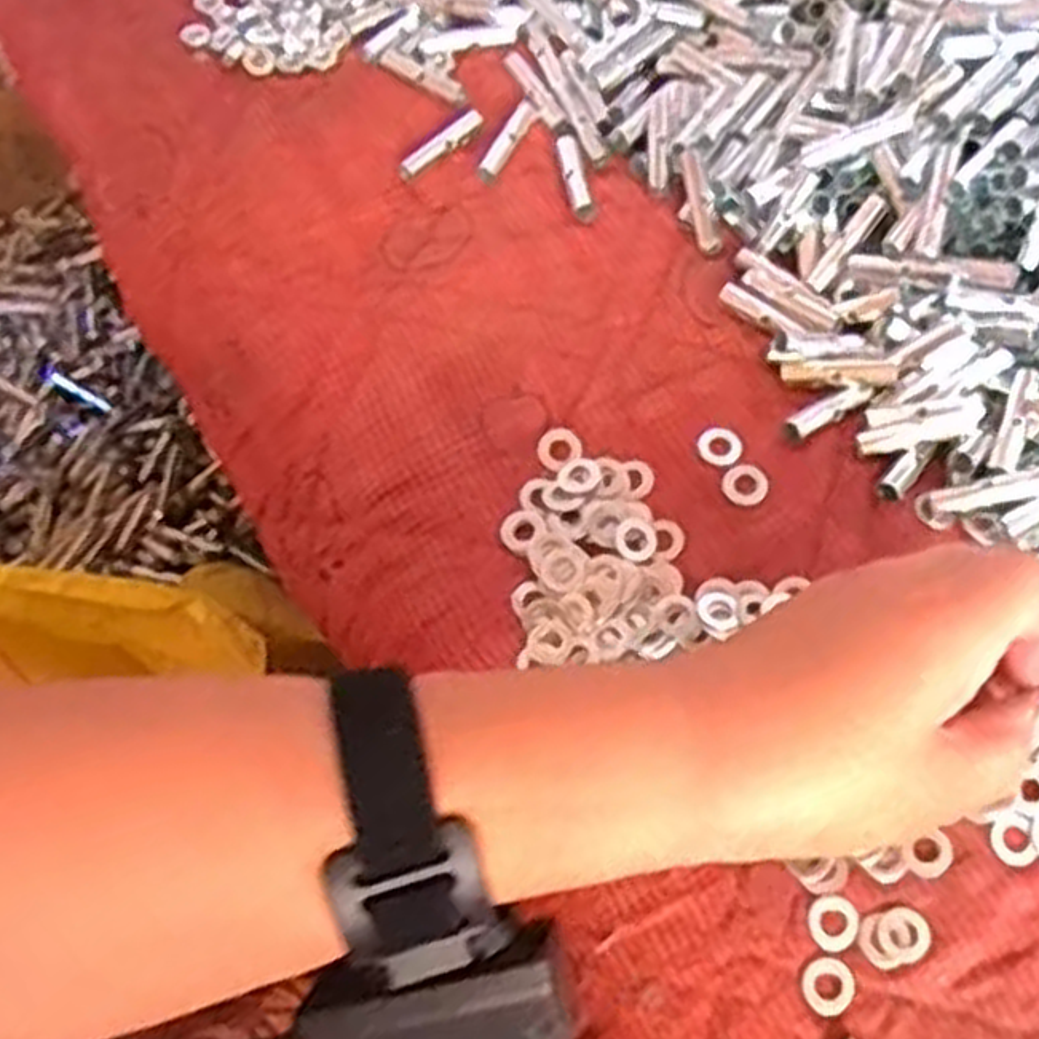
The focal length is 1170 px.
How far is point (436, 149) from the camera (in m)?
0.501
